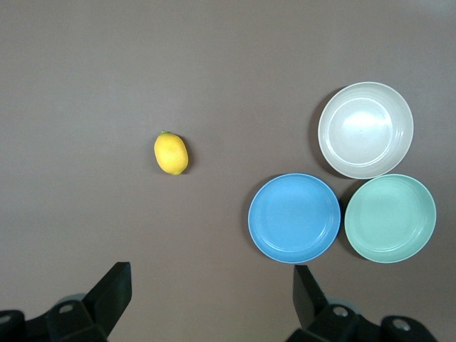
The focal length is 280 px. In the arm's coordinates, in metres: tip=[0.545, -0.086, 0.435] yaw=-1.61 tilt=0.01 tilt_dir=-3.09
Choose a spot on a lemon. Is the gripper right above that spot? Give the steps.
Lemon: at (169, 149)
Where the gripper would land: (225, 182)
Gap right in the picture ≈ -0.106 m
Gap up in the picture ≈ 0.074 m
Picture right, in the arm's axes = (cos(yaw), sin(yaw)) = (cos(-1.61), sin(-1.61)) = (-0.039, -0.999)
Picture up, in the arm's axes = (-sin(yaw), cos(yaw)) = (0.999, -0.039)
Move = gap right × picture right + gap up × picture up = -0.106 × (-0.039, -0.999) + 0.074 × (0.999, -0.039) = (0.078, 0.103) m
New position = tip + move = (0.545, -0.086) + (0.078, 0.103) = (0.623, 0.017) m
Distance to move = √(0.078² + 0.103²) = 0.129 m
Lined up (within 0.02 m)? 0.129 ≥ 0.02, so no
